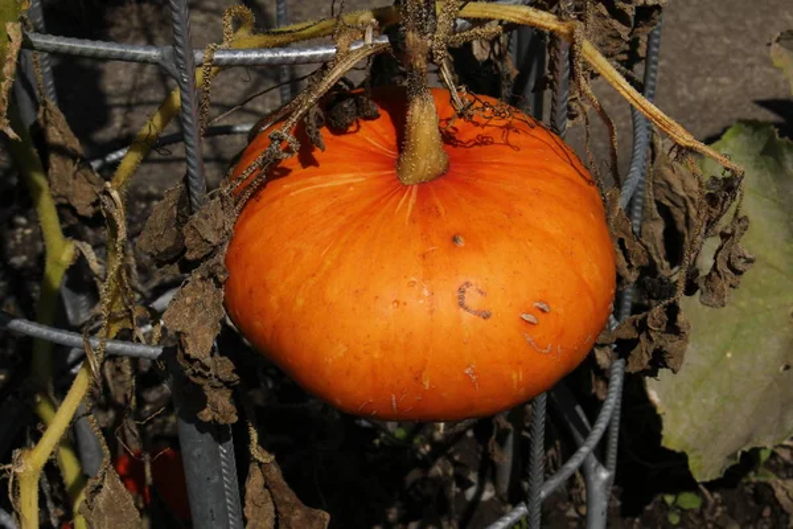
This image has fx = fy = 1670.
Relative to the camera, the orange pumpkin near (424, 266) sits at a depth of forty-three inches.
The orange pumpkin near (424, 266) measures ten inches across.
